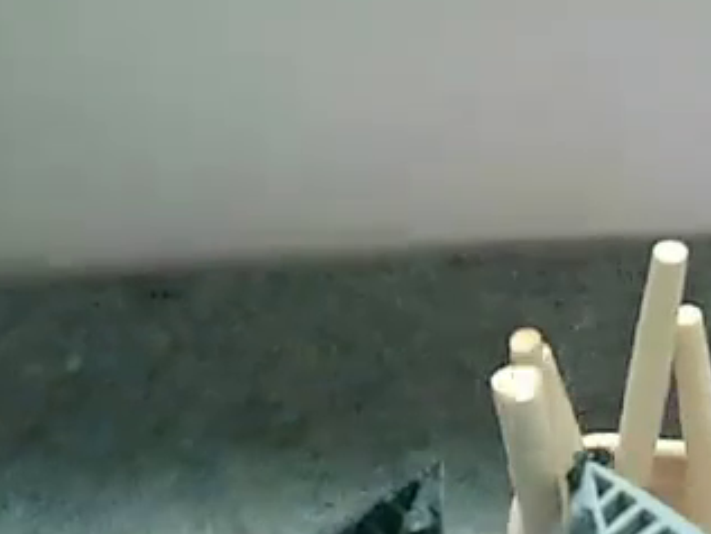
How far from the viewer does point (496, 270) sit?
1.200 ft

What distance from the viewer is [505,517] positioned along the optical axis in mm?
305

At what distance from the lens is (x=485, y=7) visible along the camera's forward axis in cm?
28.3

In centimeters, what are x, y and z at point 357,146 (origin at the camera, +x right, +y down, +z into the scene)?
(0.1, -3.8, 32.8)

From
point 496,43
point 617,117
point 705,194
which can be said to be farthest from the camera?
point 705,194

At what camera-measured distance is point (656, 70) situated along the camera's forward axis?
0.994 feet

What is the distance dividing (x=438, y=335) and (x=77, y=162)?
0.128m

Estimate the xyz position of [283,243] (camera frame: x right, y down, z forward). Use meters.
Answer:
(-0.025, -0.008, 0.367)

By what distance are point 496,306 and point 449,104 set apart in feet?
0.260

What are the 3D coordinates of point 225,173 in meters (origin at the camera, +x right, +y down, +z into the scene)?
(-0.041, -0.030, 0.337)

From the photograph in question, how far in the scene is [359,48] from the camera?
0.295 meters

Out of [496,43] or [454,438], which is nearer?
[496,43]

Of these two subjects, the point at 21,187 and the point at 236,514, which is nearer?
the point at 236,514

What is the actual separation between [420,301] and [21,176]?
0.441ft

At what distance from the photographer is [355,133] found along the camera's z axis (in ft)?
1.061

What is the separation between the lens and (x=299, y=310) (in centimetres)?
35.9

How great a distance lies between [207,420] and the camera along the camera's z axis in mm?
332

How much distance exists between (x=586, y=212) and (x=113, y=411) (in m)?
0.175

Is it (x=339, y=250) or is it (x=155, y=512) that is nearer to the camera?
(x=155, y=512)

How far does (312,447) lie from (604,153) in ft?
0.447

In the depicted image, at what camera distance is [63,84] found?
305mm

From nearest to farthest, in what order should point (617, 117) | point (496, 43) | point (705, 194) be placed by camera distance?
1. point (496, 43)
2. point (617, 117)
3. point (705, 194)

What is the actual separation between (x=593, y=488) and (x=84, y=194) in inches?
10.21
